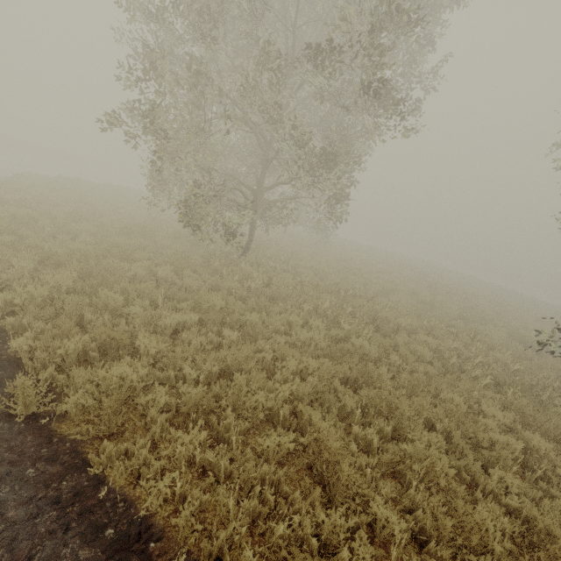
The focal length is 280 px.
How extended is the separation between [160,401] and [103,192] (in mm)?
22465

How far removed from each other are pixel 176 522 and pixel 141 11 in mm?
13333

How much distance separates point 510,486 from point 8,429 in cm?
737

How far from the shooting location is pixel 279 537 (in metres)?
3.06

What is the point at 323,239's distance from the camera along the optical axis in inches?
1062

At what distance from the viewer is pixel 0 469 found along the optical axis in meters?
3.17

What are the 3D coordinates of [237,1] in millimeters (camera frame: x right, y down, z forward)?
(-1218, -8001, 8039)

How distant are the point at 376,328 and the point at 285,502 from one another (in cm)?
732

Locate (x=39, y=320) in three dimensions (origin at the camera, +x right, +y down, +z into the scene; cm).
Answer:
(-471, 78, 550)

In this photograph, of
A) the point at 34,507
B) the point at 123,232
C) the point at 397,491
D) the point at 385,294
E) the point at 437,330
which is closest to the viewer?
the point at 34,507

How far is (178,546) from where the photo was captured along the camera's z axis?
2.92 metres

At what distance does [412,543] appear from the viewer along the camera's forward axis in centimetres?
358

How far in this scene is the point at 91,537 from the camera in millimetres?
2816

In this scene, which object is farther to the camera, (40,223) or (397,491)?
(40,223)

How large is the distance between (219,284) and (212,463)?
20.3ft

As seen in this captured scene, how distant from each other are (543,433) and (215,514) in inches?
280

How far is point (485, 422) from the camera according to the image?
593 cm

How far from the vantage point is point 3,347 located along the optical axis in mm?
4816

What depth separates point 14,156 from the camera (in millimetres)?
33188

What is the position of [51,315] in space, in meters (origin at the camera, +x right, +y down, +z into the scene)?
(-4.77, 0.72, 5.83)

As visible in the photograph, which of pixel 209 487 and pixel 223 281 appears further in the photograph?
pixel 223 281

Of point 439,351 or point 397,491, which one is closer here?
point 397,491

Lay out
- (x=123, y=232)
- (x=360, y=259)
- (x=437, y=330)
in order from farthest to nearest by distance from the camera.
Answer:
(x=360, y=259)
(x=123, y=232)
(x=437, y=330)
